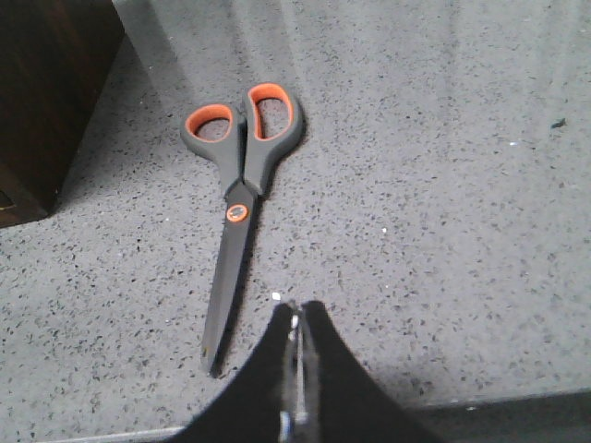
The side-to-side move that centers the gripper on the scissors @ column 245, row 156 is 3.0 cm left.
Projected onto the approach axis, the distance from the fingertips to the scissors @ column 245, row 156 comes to 16.5 cm.
